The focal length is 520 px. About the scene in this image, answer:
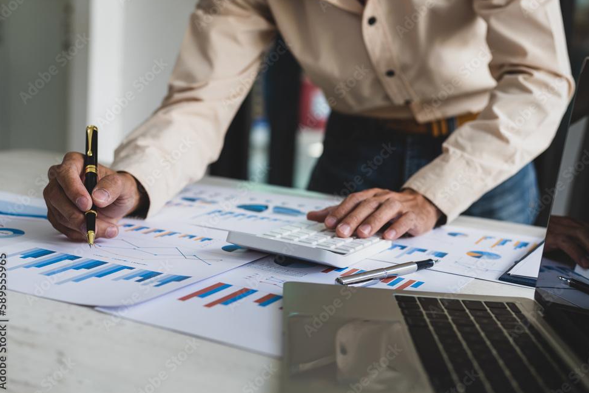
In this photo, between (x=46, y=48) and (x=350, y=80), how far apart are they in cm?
281

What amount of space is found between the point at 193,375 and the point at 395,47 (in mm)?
976

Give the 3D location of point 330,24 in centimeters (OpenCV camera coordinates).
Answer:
(9, -41, 123)

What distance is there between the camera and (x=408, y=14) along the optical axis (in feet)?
3.77

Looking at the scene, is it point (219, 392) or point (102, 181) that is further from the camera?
point (102, 181)

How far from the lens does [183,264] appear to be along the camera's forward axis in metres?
0.68

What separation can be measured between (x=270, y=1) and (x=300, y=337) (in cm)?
99

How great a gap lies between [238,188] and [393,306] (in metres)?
0.81

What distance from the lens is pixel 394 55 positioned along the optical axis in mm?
1200

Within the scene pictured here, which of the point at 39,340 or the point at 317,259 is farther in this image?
the point at 317,259

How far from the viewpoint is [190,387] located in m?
0.40

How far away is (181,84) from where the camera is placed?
3.94ft

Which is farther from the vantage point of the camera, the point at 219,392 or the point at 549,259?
the point at 549,259

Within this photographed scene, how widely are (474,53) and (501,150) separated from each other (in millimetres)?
310

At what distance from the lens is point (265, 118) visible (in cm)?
305

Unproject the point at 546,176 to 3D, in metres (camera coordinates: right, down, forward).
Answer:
(1.02, -0.08, 2.09)

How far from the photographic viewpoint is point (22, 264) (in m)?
0.64

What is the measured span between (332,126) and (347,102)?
6.8 inches

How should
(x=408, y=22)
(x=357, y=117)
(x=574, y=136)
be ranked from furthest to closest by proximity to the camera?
(x=357, y=117)
(x=408, y=22)
(x=574, y=136)

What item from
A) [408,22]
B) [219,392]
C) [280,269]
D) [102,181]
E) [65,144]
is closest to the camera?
[219,392]

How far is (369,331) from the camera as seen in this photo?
0.48 m

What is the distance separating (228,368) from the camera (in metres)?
0.43

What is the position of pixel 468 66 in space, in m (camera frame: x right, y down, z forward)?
(0.41, -0.31, 1.22)
